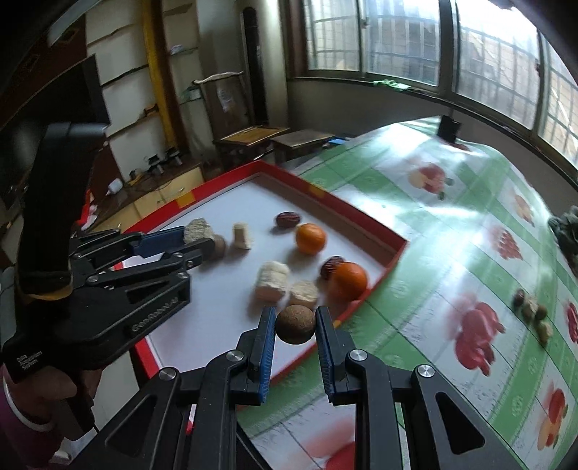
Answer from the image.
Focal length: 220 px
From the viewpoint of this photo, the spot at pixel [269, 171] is 33.9cm away.
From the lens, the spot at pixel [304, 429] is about 13.1cm away.
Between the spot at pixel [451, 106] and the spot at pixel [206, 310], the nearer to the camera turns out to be the spot at pixel [206, 310].
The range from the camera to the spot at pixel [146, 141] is 139.6cm.
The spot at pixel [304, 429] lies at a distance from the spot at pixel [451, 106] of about 150.7cm.
